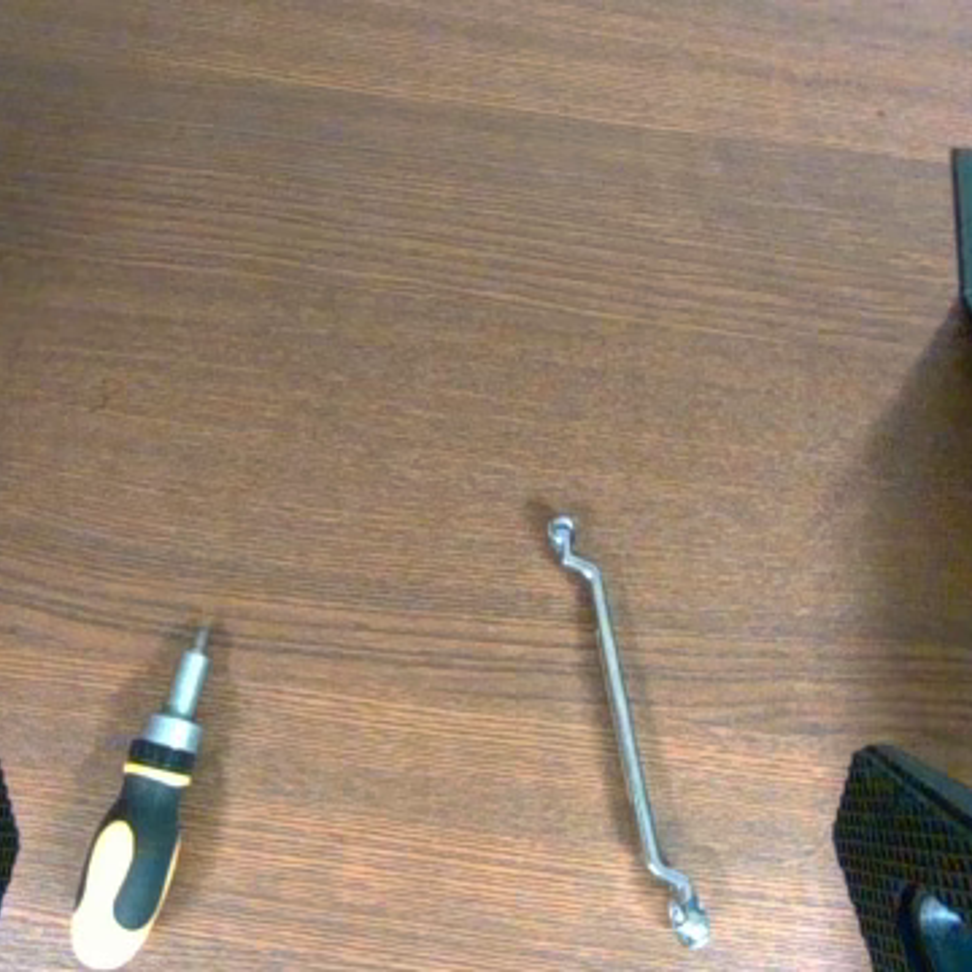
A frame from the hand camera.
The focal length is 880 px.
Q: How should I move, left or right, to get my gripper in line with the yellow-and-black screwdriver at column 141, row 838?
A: Left.
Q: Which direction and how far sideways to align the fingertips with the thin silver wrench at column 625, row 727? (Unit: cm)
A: Right 7.4 centimeters.
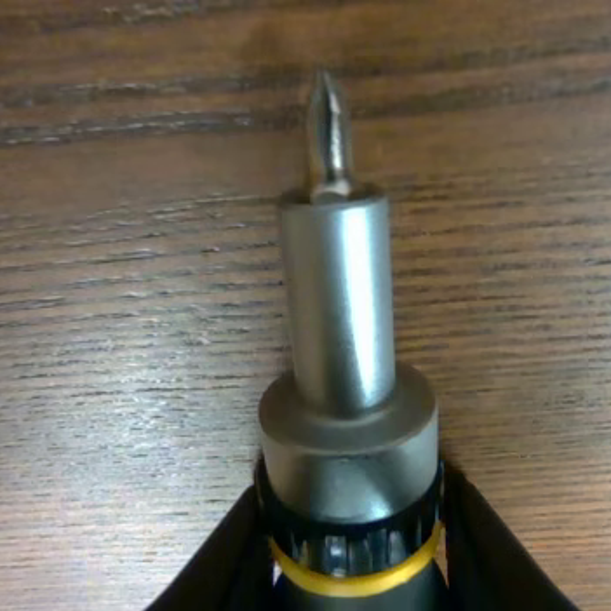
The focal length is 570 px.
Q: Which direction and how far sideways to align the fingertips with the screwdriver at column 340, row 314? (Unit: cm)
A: Left 0.2 centimeters.
